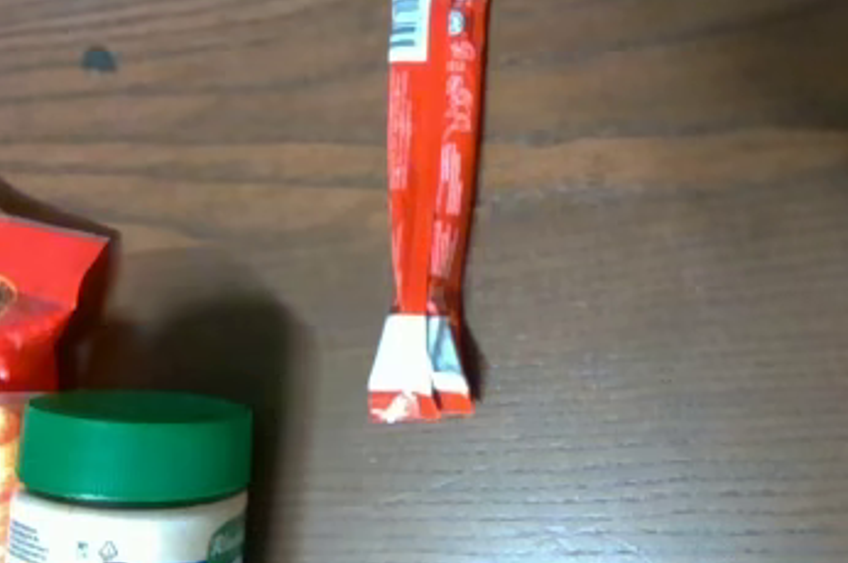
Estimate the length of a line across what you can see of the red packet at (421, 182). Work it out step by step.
True span ≈ 2.7 cm
Opposite edges: (390, 181), (470, 185)
Span in the image = √((470 - 390)² + (185 - 181)²) = 80 px
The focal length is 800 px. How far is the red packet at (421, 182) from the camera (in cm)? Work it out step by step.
Depth = focal length · true span / span in the image = 800 · 2.7 / 80 = 27.0 cm
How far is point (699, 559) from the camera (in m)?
0.24
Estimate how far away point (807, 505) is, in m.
0.23
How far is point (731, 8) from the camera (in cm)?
23.8
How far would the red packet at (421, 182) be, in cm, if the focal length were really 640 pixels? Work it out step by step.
Depth = focal length · true span / span in the image = 640 · 2.7 / 80 = 21.6 cm
